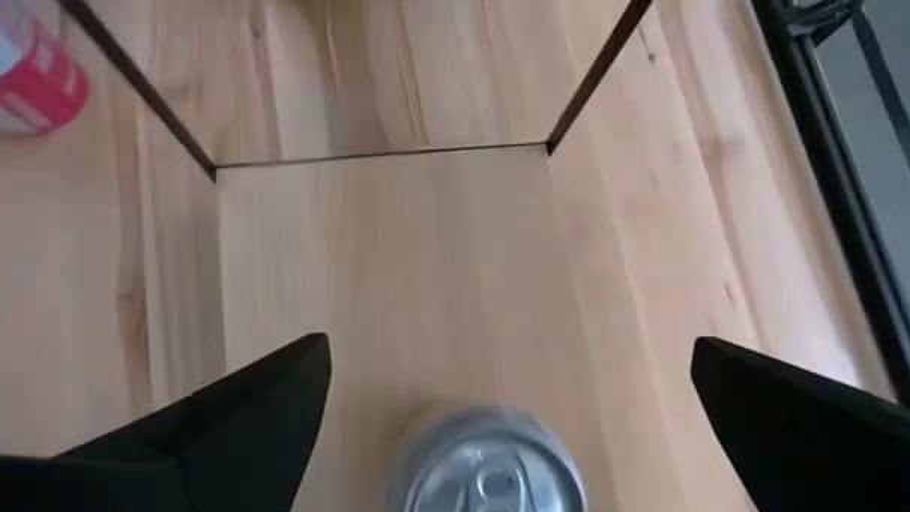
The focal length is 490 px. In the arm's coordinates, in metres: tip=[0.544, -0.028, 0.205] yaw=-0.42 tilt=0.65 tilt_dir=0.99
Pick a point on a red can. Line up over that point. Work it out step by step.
Red can: pixel (36, 75)
Spot straight below the gripper: (459, 388)
Error right in the picture ≈ -0.242 m
Error up in the picture ≈ 0.168 m
Picture right, in the arm's axes = (cos(yaw), sin(yaw)) = (cos(-0.42), sin(-0.42)) = (0.913, -0.408)
Picture up, in the arm's axes = (-sin(yaw), cos(yaw)) = (0.408, 0.913)
Move = error right * picture right + error up * picture up = -0.242 * (0.913, -0.408) + 0.168 * (0.408, 0.913) = (-0.152, 0.252) m
New position = tip + move = (0.544, -0.028) + (-0.152, 0.252) = (0.392, 0.224) m
Distance to move = sqrt((-0.152)^2 + 0.252^2) = 0.294 m
Already lined up (within 0.02 m)? 0.294 >= 0.02, so no
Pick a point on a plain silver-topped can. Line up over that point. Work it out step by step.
Plain silver-topped can: pixel (487, 481)
Spot straight below the gripper: (459, 388)
Error right in the picture ≈ -0.001 m
Error up in the picture ≈ -0.032 m
Picture right, in the arm's axes = (cos(yaw), sin(yaw)) = (cos(-0.42), sin(-0.42)) = (0.913, -0.408)
Picture up, in the arm's axes = (-sin(yaw), cos(yaw)) = (0.408, 0.913)
Move = error right * picture right + error up * picture up = -0.001 * (0.913, -0.408) + (-0.032) * (0.408, 0.913) = (-0.014, -0.029) m
New position = tip + move = (0.544, -0.028) + (-0.014, -0.029) = (0.530, -0.057) m
Distance to move = sqrt((-0.014)^2 + (-0.029)^2) = 0.032 m
Already lined up (within 0.02 m)? 0.032 >= 0.02, so no
